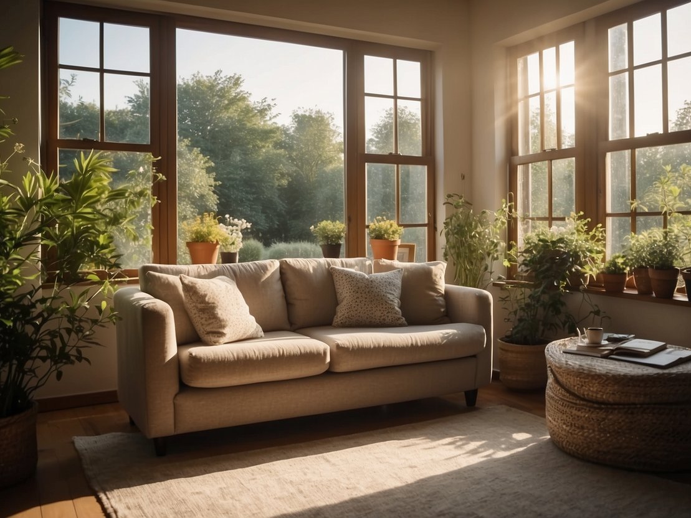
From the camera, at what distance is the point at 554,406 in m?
3.05

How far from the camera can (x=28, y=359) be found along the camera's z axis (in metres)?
2.75

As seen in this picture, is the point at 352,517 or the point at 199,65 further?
the point at 199,65

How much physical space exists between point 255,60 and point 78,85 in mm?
1269

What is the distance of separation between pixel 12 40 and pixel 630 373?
12.7 feet

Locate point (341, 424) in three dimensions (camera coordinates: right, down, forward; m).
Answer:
(-0.02, 0.96, 3.55)

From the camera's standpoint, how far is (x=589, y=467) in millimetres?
2788

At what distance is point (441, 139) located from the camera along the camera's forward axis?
16.8 ft

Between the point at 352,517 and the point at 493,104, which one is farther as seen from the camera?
the point at 493,104

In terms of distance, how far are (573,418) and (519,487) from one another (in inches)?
21.1

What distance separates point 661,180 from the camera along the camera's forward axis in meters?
3.79

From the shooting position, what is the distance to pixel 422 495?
8.27 feet

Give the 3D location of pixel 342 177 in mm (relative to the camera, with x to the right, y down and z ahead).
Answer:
(-25, -659, 4927)

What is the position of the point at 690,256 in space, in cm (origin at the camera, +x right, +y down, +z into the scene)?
(208, -2, 366)

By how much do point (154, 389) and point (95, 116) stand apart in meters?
2.08

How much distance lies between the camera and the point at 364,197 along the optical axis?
4.96 metres

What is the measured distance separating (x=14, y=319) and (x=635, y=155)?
3760mm

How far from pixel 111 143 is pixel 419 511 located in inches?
121

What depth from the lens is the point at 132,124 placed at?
4.20 meters

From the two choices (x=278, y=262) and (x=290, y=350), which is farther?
(x=278, y=262)

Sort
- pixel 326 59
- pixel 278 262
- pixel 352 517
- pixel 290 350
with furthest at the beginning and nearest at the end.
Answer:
1. pixel 326 59
2. pixel 278 262
3. pixel 290 350
4. pixel 352 517

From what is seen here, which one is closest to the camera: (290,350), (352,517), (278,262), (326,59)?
(352,517)

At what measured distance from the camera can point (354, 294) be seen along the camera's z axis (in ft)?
12.9
